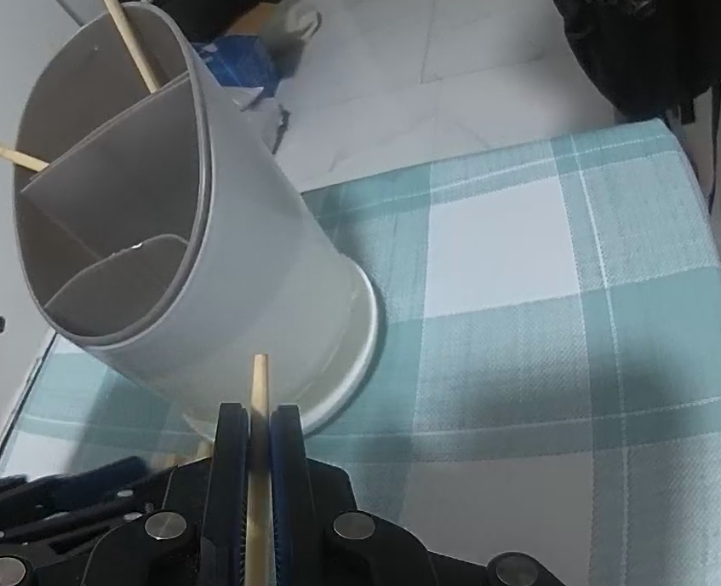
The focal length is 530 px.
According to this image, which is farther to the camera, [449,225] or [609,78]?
[609,78]

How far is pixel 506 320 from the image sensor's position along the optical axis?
228 mm

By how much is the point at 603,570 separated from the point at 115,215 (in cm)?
23.9

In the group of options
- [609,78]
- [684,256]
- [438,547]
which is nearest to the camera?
[438,547]

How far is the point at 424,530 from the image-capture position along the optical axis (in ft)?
0.615

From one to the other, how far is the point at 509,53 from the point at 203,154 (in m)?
1.127

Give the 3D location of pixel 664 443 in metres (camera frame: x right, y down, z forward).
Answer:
(0.115, 0.054, 0.166)

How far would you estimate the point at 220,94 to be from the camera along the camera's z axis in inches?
6.72

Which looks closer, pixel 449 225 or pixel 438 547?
pixel 438 547

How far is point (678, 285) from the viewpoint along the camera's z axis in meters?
0.197

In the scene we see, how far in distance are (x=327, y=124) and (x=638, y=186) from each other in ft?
3.490

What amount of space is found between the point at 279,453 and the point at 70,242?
163 millimetres

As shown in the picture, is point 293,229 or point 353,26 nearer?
point 293,229

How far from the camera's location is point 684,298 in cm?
19.2

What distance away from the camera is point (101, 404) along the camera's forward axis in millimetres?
307

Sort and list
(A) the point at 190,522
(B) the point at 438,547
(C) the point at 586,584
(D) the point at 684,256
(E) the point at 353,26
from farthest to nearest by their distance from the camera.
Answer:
(E) the point at 353,26
(D) the point at 684,256
(B) the point at 438,547
(C) the point at 586,584
(A) the point at 190,522

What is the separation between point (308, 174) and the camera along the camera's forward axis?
44.35 inches

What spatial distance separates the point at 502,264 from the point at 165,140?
0.161m

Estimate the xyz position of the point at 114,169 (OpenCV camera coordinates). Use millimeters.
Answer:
(-97, -50, 189)

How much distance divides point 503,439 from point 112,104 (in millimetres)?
216

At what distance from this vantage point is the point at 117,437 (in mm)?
283

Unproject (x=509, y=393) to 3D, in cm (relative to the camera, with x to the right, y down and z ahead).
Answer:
(6.2, 4.1, 20.8)

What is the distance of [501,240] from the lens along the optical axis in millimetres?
256
